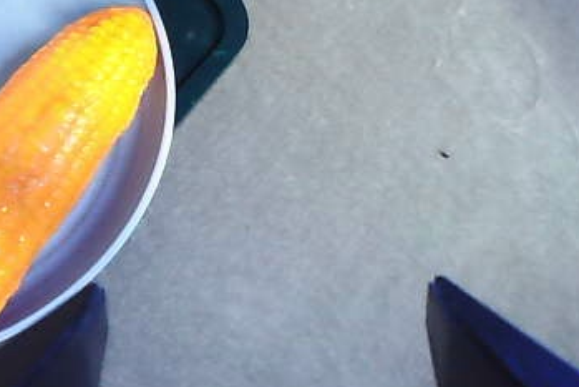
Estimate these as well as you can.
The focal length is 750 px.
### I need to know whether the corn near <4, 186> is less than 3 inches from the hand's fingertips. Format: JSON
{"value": false}

